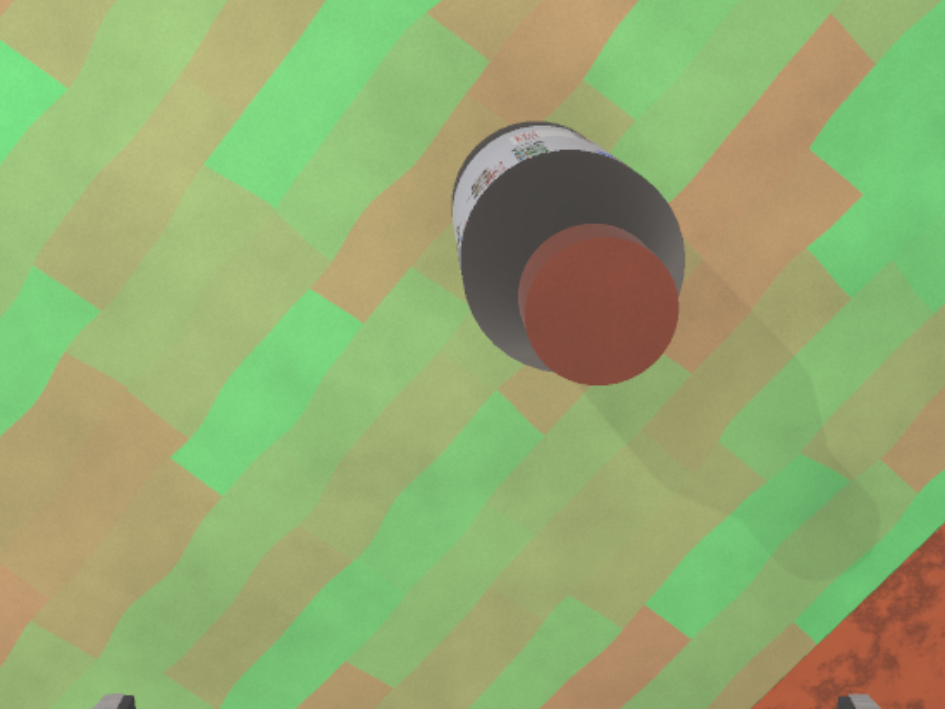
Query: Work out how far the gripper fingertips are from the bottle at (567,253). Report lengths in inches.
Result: Approximately 3.2 in
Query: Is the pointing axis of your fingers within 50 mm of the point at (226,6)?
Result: Nope
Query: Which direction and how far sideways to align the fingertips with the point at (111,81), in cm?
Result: Left 10.9 cm
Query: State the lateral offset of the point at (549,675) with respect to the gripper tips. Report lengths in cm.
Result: Right 2.6 cm
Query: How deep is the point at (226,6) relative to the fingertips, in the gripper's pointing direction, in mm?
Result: Approximately 164 mm
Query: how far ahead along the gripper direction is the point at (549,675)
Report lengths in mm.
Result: Approximately 169 mm
